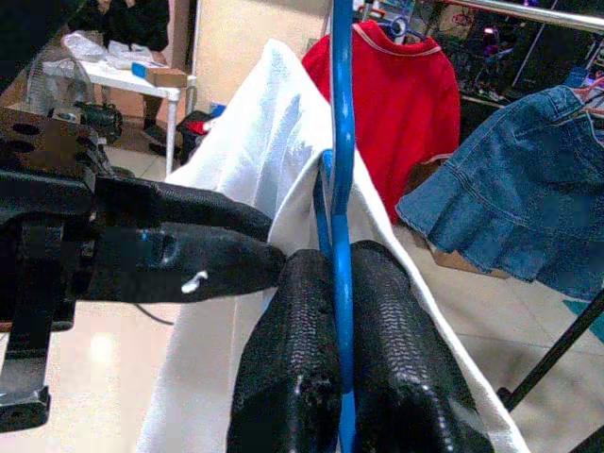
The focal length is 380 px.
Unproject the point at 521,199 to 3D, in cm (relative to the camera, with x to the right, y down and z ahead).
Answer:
(39.9, -3.7, 68.6)

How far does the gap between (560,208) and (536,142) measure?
146 millimetres

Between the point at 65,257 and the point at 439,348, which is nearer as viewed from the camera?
the point at 439,348

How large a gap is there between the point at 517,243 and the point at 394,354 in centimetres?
76.9

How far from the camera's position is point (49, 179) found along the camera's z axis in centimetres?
9.8

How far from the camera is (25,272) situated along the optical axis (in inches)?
3.80

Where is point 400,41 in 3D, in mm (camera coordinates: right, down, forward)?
(218, -393, 833)

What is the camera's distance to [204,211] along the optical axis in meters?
0.14

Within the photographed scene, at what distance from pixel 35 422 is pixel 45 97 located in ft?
4.57

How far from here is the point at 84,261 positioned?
10.3 cm

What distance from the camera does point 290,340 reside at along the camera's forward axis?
2.38 inches

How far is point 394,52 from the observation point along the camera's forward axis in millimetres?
822

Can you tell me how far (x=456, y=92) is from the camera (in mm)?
875

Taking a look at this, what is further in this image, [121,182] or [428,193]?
[428,193]

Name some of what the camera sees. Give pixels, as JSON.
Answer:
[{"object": "blue hanger", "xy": [340, 141]}]

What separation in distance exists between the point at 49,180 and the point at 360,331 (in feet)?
0.28

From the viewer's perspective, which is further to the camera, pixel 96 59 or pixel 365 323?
pixel 96 59

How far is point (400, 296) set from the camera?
0.07m
